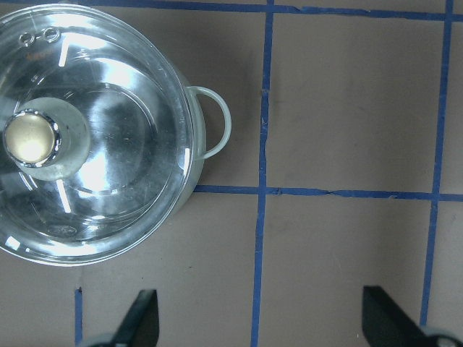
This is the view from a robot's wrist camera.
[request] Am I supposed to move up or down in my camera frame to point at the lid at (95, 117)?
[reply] up
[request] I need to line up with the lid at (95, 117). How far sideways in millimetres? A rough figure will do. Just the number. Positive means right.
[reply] -176
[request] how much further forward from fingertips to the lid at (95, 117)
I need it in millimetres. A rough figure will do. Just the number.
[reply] 248
